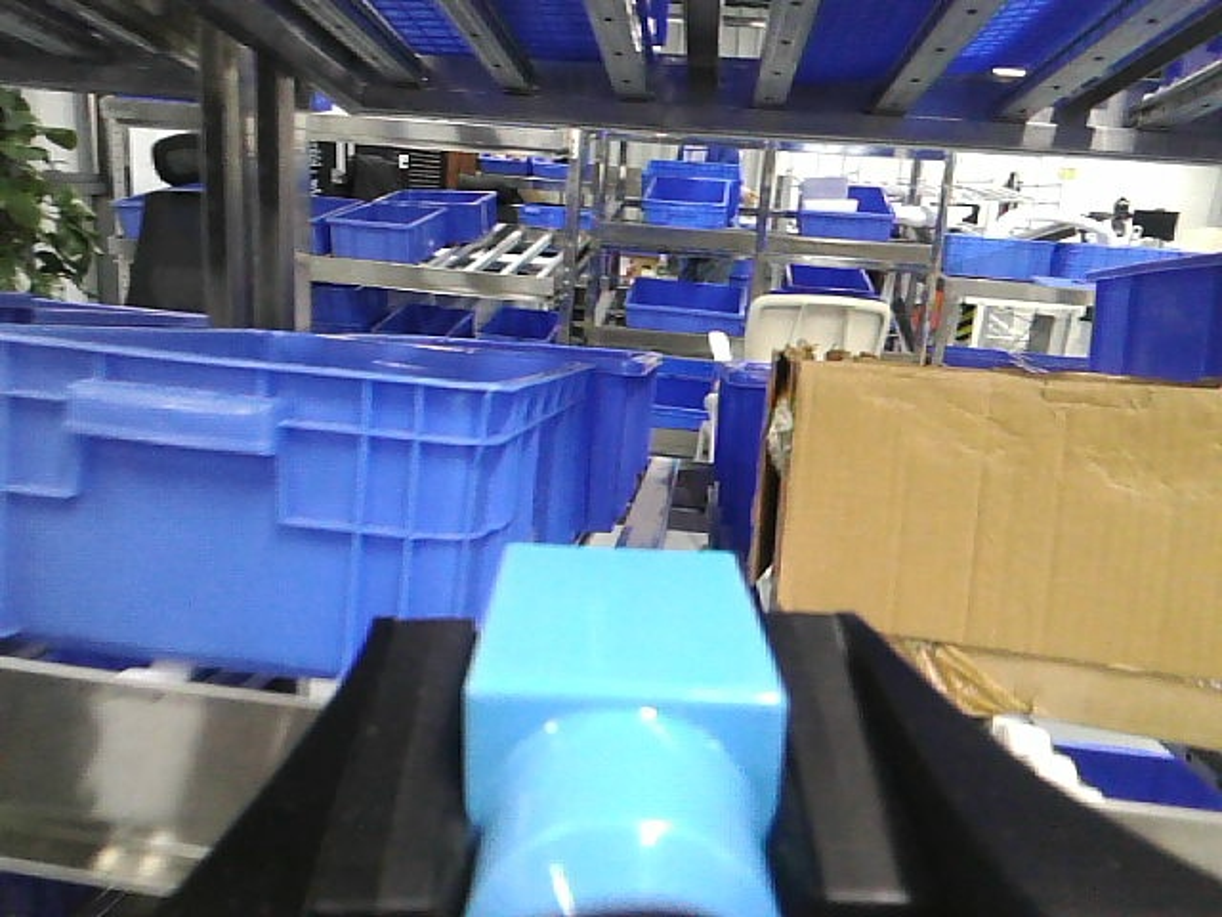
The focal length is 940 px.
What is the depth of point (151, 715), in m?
0.431
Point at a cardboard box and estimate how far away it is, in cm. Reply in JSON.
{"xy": [986, 511], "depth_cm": 52.5}
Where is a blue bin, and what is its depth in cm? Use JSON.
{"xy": [226, 497], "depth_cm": 46.4}
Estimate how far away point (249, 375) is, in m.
0.452
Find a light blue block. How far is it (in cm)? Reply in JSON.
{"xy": [625, 696], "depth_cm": 8.6}
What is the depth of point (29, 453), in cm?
47.6
